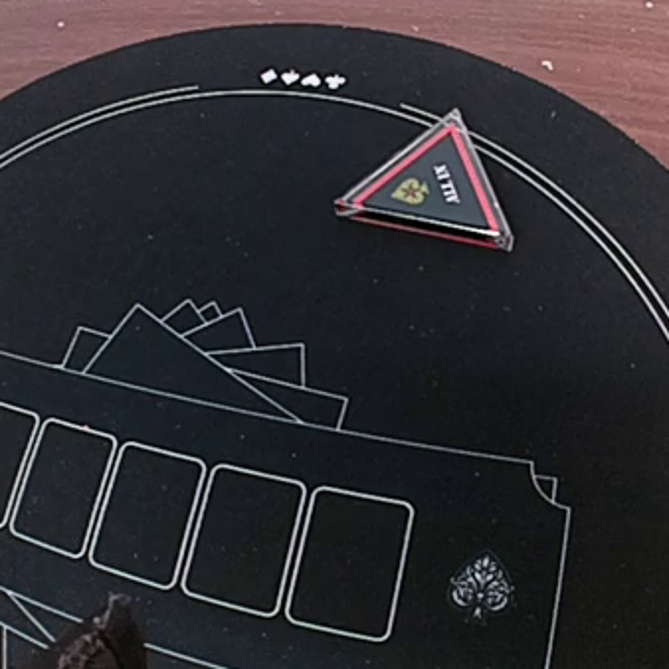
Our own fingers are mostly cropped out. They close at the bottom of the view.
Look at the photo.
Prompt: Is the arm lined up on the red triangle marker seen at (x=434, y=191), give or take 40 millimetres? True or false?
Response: True

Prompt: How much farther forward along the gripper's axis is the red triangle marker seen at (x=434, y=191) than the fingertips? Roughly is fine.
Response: Approximately 191 millimetres

